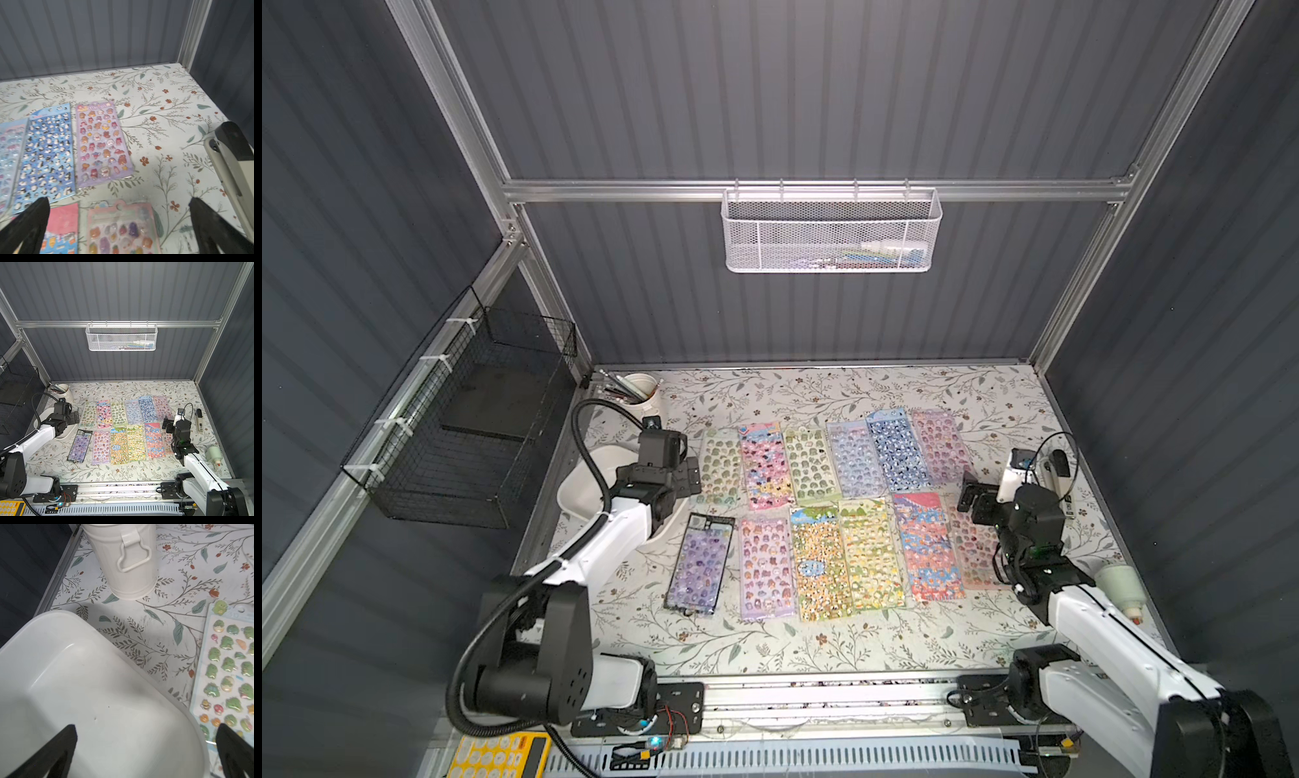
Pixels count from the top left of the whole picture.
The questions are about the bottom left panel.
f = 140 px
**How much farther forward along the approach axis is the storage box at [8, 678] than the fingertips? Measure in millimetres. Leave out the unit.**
90

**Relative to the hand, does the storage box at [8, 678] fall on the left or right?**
left

